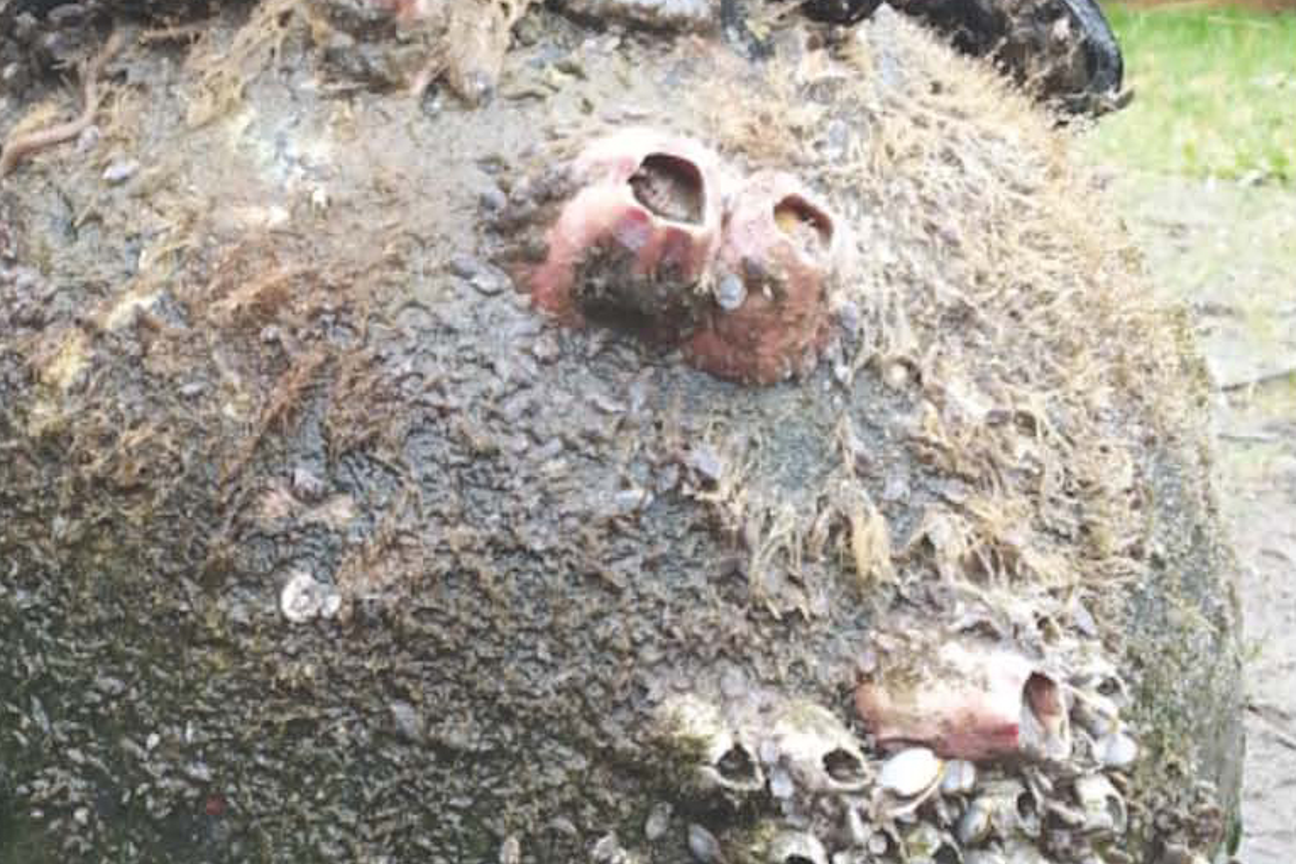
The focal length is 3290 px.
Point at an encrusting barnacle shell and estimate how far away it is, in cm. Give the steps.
Location: (970, 704)
Opposite edges: (856, 694), (1066, 710)
Span in pixels = sqrt((1066 - 856)^2 + (710 - 694)^2) = 211 px
Real span: about 4.5 cm
Depth = focal length * real span / span in pixels = 3290 * 4.5 / 211 = 70.2 cm
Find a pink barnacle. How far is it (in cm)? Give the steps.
Location: (772, 281)
Opposite edges: (750, 381), (794, 180)
Span in pixels = sqrt((794 - 750)^2 + (381 - 180)^2) = 206 px
Real span: about 4.5 cm
Depth = focal length * real span / span in pixels = 3290 * 4.5 / 206 = 71.9 cm
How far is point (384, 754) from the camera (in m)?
0.704
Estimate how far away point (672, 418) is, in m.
0.712
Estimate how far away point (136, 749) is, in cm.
71.4
